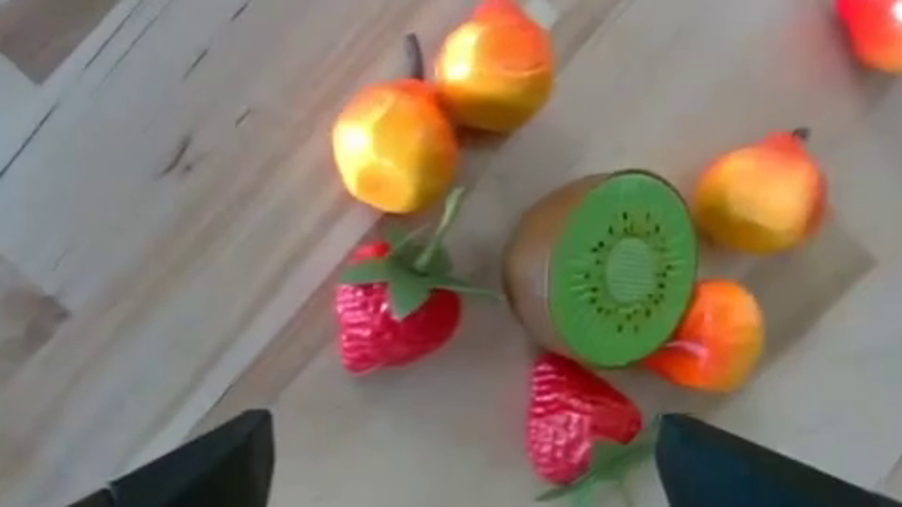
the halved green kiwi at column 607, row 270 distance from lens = 14.3 cm
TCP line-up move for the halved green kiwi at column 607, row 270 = right by 3.7 cm; up by 2.1 cm
